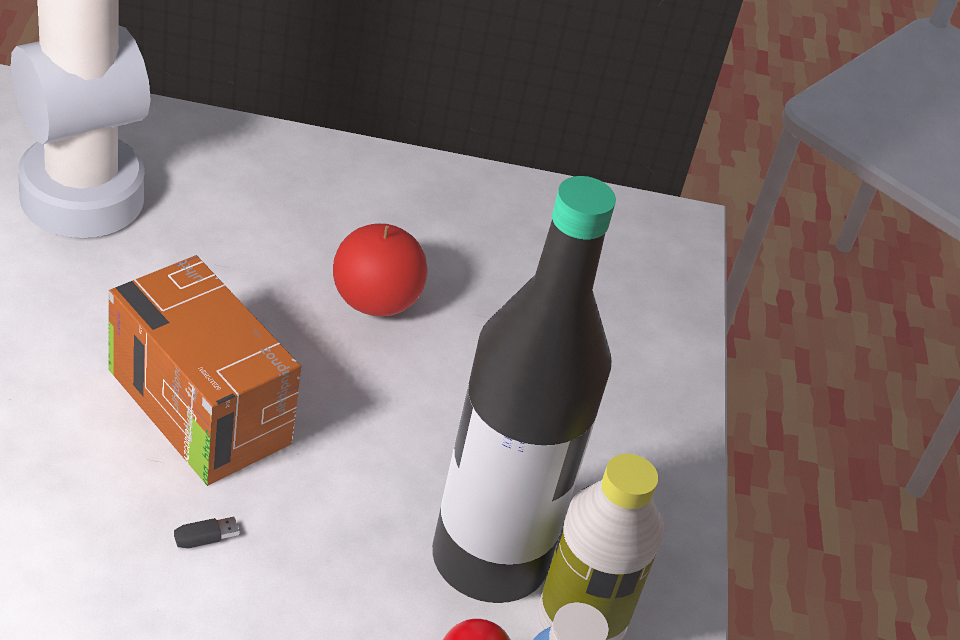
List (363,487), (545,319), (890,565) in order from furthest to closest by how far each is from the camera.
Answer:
(890,565) > (363,487) > (545,319)

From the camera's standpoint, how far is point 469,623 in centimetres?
93.5

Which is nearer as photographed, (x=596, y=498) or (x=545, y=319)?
(x=545, y=319)

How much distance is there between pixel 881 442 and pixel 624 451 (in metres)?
1.422

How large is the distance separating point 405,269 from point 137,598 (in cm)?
30.2

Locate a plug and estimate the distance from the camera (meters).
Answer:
[205, 532], 0.991 meters

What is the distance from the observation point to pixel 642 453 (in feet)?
3.639

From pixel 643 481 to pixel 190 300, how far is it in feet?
1.068

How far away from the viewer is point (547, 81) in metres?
1.593

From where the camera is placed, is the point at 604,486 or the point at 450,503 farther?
the point at 450,503

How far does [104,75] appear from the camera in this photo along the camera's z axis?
43.33 inches

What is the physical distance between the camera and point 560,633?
0.859 metres

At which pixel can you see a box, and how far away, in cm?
(202, 368), 99.7 cm

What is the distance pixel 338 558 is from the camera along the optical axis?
1.005m

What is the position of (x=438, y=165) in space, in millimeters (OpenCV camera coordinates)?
(-34, -125, 1299)

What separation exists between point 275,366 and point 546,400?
214 mm

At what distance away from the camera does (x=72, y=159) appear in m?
1.140

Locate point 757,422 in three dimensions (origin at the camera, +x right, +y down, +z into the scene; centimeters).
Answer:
(41.8, 15.4, 242.2)

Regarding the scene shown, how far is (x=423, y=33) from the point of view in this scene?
157.0 cm
